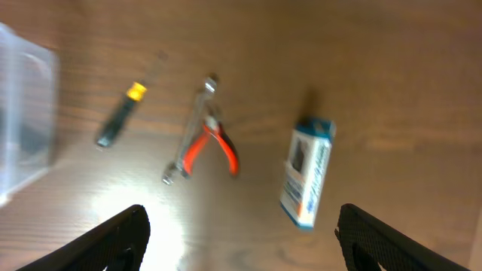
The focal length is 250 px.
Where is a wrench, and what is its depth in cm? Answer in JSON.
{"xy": [173, 169], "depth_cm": 36.1}
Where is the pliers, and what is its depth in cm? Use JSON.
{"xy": [213, 129], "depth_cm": 35.3}
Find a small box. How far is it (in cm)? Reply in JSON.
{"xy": [313, 132], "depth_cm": 32.3}
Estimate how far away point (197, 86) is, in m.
0.350
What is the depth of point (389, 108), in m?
0.404
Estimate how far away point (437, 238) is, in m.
0.460
